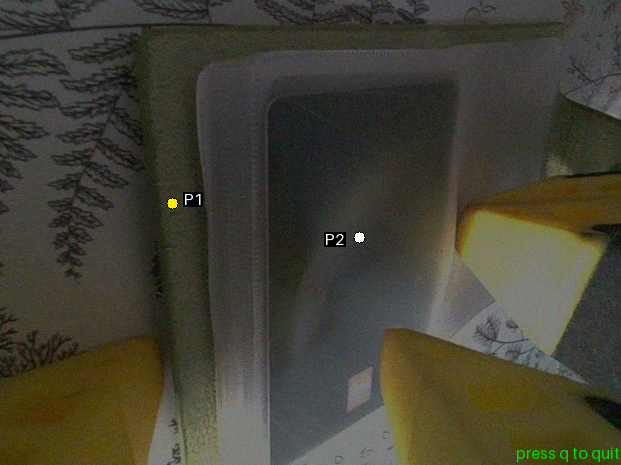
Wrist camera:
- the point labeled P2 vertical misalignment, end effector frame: up: 0.013 m
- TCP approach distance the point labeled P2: 0.026 m
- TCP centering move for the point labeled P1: left: 0.018 m, then up: 0.034 m
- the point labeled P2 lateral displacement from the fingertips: right: 0.023 m
